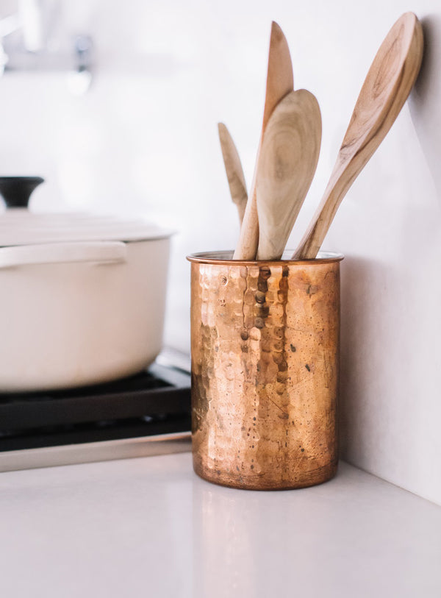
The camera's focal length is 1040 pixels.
Question: Test: the copper utensil holder width greater than 0.048 m? (Y/N)
Answer: Y

Question: How far is the wooden spoon at column 370, row 120 located from the copper utensil holder at column 264, row 371 (meters)?
Answer: 0.203 m

